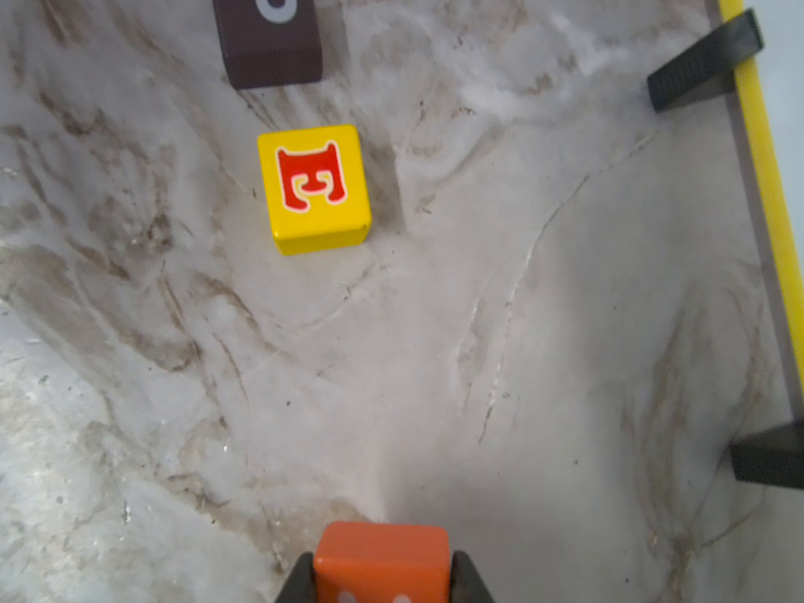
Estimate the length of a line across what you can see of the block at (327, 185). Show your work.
Physical span ≈ 2.8 cm
Edges: (265, 196), (365, 180)
Apparent span = sqrt((365 - 265)^2 + (196 - 180)^2) = 101 px
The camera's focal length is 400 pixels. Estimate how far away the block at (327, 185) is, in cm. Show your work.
Depth = focal length * physical span / apparent span = 400 * 2.8 / 101 = 11.1 cm
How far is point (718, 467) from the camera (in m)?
0.16
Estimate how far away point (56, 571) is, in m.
0.12
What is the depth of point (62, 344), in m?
0.12
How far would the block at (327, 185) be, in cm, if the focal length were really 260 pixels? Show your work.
Depth = focal length * physical span / apparent span = 260 * 2.8 / 101 = 7.2 cm
